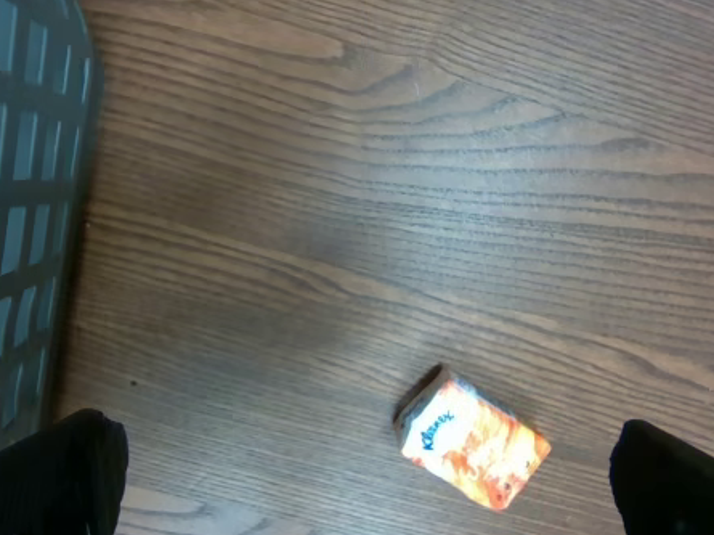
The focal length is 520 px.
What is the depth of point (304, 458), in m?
0.318
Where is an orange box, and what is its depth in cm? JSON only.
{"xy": [462, 436], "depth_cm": 29.3}
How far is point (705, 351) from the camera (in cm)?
32.3
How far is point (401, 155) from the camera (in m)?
0.300
